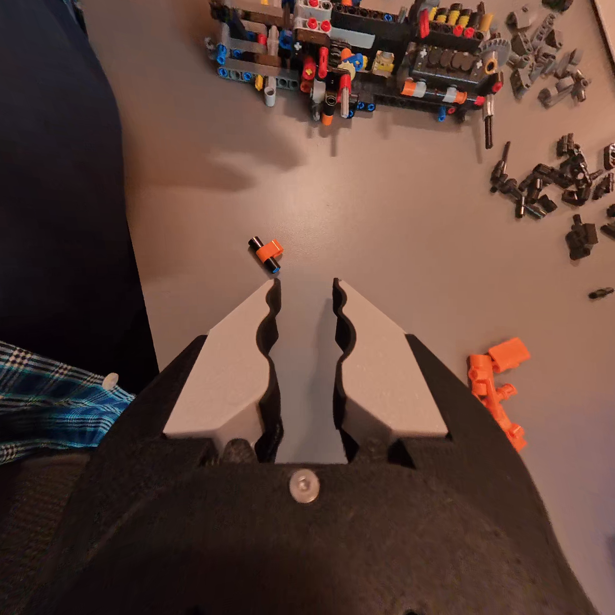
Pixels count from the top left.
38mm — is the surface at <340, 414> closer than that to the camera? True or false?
false
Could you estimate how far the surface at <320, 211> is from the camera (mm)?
approximately 173mm
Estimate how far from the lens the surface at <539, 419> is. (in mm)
approximately 167mm
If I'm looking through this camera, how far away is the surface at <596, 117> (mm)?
approximately 222mm
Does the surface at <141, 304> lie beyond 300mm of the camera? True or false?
false
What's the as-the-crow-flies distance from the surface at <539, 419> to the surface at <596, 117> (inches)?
approximately 10.3in
